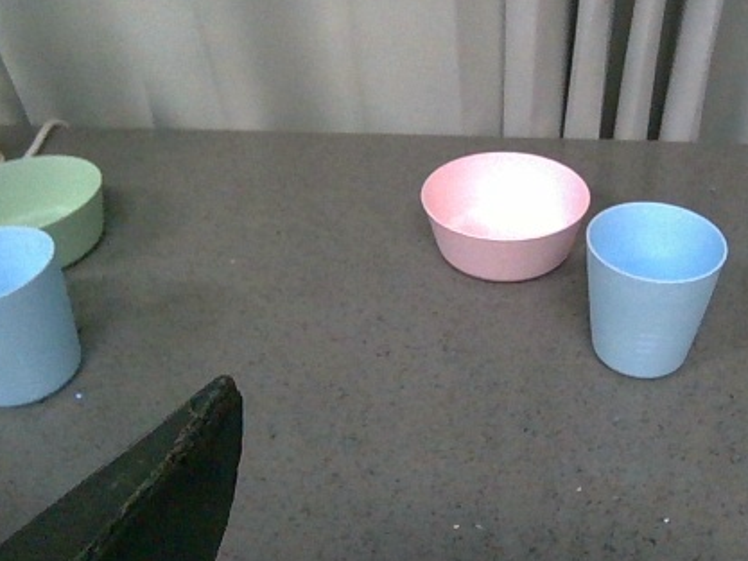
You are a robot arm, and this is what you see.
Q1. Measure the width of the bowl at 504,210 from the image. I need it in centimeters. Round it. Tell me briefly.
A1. Probably around 11 cm.

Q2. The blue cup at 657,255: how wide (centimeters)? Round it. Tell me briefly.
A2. It measures about 7 cm.

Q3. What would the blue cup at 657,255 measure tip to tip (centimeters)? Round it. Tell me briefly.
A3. Approximately 10 cm.

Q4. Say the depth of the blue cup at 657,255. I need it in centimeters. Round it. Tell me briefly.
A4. The depth is 44 cm.

